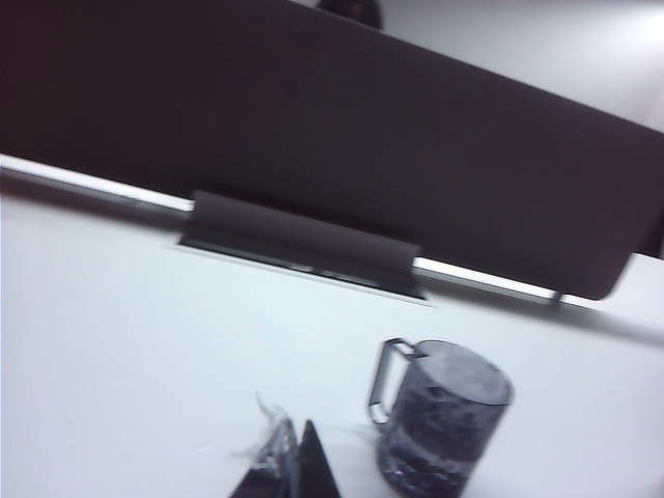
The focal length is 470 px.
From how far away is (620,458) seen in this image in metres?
0.476

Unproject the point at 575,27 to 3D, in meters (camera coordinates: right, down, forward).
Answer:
(1.174, -1.116, 2.369)

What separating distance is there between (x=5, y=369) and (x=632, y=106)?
3.023 m

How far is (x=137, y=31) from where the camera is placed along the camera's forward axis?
62.7 centimetres

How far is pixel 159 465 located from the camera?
0.310 meters

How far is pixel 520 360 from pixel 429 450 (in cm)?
33.3

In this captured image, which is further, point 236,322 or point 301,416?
point 236,322

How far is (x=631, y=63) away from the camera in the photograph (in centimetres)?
248.4

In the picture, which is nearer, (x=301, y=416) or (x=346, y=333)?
(x=301, y=416)

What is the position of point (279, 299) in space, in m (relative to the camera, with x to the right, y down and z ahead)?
(-0.074, 0.060, 0.572)

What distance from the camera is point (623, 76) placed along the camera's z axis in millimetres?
2505

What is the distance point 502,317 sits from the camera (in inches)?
28.93

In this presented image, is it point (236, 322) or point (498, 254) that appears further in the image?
point (498, 254)

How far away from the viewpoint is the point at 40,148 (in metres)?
0.669

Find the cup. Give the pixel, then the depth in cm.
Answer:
(445, 418), 31.8 cm

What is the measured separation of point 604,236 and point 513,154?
24.1 cm

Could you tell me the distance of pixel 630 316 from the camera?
3.095 ft

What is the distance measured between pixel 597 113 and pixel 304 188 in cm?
47.3
